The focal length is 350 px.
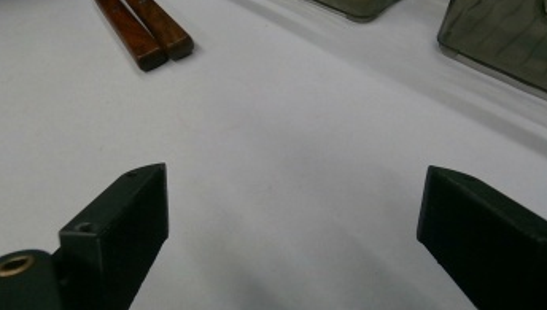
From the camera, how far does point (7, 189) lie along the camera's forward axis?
0.150 m

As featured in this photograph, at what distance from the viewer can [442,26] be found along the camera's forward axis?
172 mm

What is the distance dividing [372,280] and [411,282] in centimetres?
1.2

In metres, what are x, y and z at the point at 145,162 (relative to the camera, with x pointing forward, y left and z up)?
(0.152, 0.057, -0.004)

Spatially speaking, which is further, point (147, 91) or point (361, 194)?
point (147, 91)

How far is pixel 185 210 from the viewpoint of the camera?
13.6 cm

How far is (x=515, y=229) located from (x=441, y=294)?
0.177 ft

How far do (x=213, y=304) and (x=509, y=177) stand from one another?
12.1 cm

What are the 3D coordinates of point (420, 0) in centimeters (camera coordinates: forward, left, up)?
(21.0, -8.8, 9.2)

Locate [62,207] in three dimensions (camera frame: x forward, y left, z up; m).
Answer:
(0.142, 0.089, -0.022)

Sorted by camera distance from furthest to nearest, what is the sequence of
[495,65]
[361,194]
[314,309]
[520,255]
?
[495,65]
[361,194]
[314,309]
[520,255]

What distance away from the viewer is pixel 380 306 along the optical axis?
110 mm

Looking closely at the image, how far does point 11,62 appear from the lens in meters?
0.209

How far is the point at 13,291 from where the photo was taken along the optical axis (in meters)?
0.050

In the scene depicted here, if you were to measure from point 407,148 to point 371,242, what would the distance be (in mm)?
47

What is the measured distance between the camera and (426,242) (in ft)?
0.345

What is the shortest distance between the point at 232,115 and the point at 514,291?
0.126 m

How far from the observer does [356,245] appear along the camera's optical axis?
12.3 centimetres

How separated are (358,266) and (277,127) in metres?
0.070

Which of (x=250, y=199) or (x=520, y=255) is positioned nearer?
(x=520, y=255)

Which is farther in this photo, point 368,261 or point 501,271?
point 368,261

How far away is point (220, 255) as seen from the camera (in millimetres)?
124

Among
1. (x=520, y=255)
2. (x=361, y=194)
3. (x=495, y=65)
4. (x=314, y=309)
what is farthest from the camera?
(x=495, y=65)
